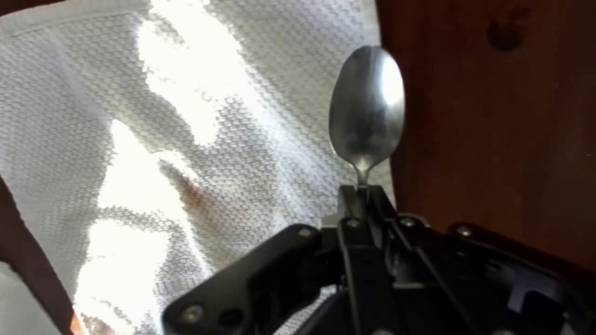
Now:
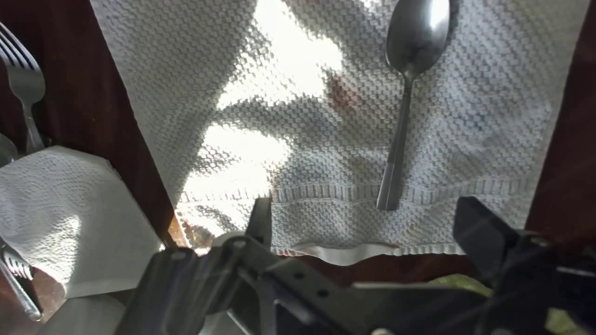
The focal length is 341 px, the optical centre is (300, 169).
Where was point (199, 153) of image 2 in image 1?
[84, 249]
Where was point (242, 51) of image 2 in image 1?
[102, 160]
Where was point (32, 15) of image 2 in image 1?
out of view
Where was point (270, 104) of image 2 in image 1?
[136, 205]
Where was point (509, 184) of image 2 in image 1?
hidden
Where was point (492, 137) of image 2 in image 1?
hidden
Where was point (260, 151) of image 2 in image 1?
[134, 246]
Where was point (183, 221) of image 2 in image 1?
[81, 312]
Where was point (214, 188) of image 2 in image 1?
[103, 280]
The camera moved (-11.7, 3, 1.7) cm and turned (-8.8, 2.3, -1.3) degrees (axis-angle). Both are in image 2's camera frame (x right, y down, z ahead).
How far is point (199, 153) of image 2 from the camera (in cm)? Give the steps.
In image 1: (84, 249)
Lens distortion: small
Without the rotation = (84, 249) rotated by (8.8, -2.3, 1.3) degrees = (68, 192)
Parallax in x = 68 − 199 = -131 px
Pixels from centre = 68 − 300 = -232 px
Depth = (focal length × move right − pixels from centre × move ahead) / parallax = (341 × (-11.7) − (-232) × 1.7) / (-131) = (-3989.7 − (-394.4)) / (-131) = -3595.3 / (-131) = 27.4 cm
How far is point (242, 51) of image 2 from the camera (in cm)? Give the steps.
In image 1: (102, 160)
Lens distortion: small
Without the rotation = (102, 160) rotated by (8.8, -2.3, 1.3) degrees = (80, 101)
Parallax in x = 80 − 242 = -162 px
Pixels from centre = 80 − 300 = -220 px
Depth = (focal length × move right − pixels from centre × move ahead) / parallax = (341 × (-11.7) − (-220) × 1.7) / (-162) = (-3989.7 − (-374)) / (-162) = -3615.7 / (-162) = 22.3 cm
